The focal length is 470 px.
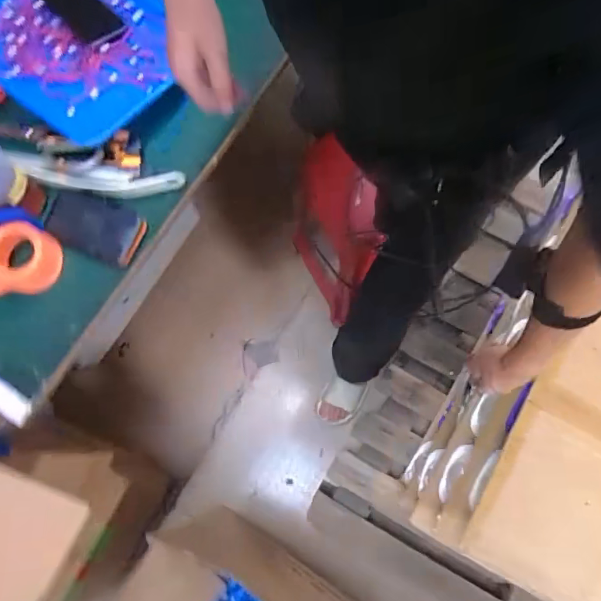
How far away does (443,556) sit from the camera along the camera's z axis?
1060mm

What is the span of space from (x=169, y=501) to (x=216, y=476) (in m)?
0.133

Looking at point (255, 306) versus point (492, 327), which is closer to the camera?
point (492, 327)

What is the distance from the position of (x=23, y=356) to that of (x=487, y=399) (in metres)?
0.778

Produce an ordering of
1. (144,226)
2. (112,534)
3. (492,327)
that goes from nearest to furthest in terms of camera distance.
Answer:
1. (144,226)
2. (112,534)
3. (492,327)

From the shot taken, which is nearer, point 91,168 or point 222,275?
point 91,168

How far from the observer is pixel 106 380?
120.1cm

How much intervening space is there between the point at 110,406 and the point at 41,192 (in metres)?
0.659

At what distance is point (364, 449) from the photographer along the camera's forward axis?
3.826 feet

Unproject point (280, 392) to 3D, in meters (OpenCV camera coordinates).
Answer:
(-0.055, 0.265, 1.293)

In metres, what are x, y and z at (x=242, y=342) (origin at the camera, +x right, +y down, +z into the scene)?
(-0.164, 0.126, 1.317)

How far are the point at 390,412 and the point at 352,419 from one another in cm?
12.8

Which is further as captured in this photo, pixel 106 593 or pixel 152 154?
pixel 106 593

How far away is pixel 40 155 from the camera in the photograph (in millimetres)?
665

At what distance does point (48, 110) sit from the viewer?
676mm

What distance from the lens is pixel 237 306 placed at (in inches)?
52.27

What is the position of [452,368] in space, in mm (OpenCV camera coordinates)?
(389, 180, 1168)

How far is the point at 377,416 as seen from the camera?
116.2 centimetres

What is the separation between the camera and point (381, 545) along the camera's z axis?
1.157 meters

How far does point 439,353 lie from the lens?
119.4 cm

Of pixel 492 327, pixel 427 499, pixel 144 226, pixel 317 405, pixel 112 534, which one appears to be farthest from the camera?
pixel 317 405

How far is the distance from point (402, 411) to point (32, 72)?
978 millimetres

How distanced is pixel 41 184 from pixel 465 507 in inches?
31.74
